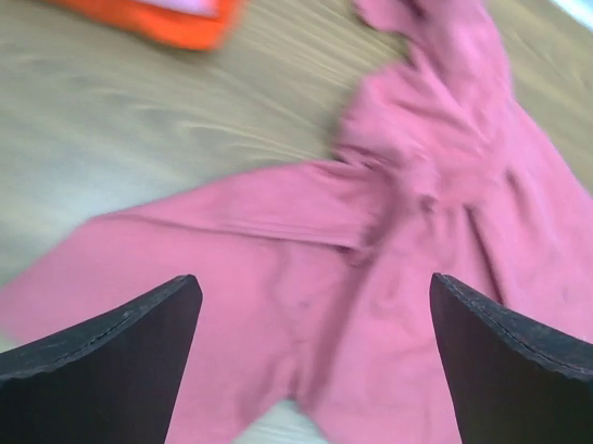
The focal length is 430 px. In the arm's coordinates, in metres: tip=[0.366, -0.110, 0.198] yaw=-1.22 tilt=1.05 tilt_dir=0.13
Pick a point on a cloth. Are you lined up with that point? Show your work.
Cloth: pixel (448, 182)
Going straight down, the gripper lands at: (238, 286)
Error right in the image ≈ 0.191 m
Error up in the image ≈ 0.095 m
Image right, in the arm's axes = (cos(yaw), sin(yaw)) = (cos(-1.22), sin(-1.22)) = (0.344, -0.939)
Image up, in the arm's axes = (-sin(yaw), cos(yaw)) = (0.939, 0.344)
Move = error right × image right + error up × image up = 0.191 × (0.344, -0.939) + 0.095 × (0.939, 0.344) = (0.155, -0.147) m
Goal = tip + move = (0.366, -0.110) + (0.155, -0.147) = (0.521, -0.257) m
Distance to move = √(0.155² + (-0.147)²) = 0.214 m
Lined up (within 0.02 m)? 0.214 ≥ 0.02, so no
